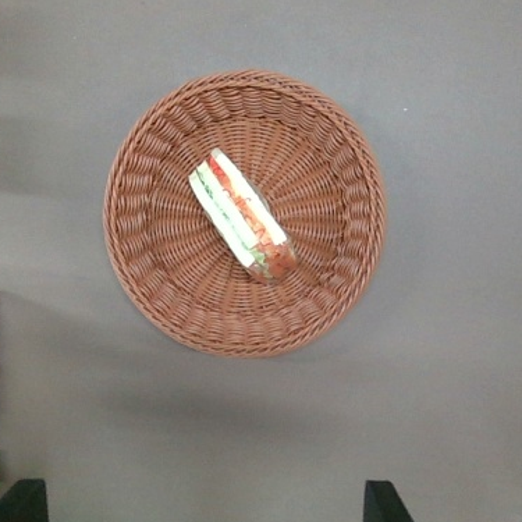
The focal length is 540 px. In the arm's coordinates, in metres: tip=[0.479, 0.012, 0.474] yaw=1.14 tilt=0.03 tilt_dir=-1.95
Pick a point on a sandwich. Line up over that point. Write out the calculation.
Sandwich: at (238, 213)
Where the gripper would land: (249, 294)
Offset right in the picture ~ -0.008 m
Offset up in the picture ~ 0.089 m
Picture right, in the arm's axes = (cos(yaw), sin(yaw)) = (cos(1.14), sin(1.14)) = (0.418, 0.909)
Picture up, in the arm's axes = (-sin(yaw), cos(yaw)) = (-0.909, 0.418)
Move = offset right * picture right + offset up * picture up = -0.008 * (0.418, 0.909) + 0.089 * (-0.909, 0.418) = (-0.084, 0.030) m
Goal = tip + move = (0.479, 0.012) + (-0.084, 0.030) = (0.395, 0.042) m
Distance to move = sqrt((-0.084)**2 + 0.030**2) = 0.089 m
Lined up already (within 0.02 m)? 0.089 >= 0.02, so no
